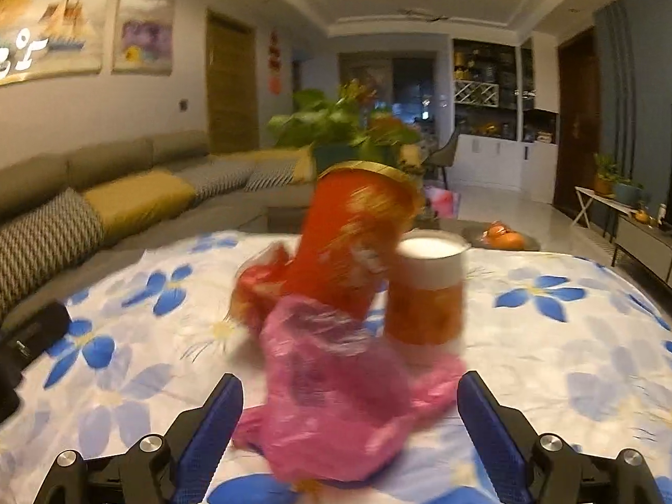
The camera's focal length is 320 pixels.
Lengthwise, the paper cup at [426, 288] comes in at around 96 mm.
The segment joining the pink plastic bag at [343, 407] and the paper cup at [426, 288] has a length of 94 mm.
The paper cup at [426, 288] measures 51 mm across.
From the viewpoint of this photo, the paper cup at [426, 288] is 198 mm away.
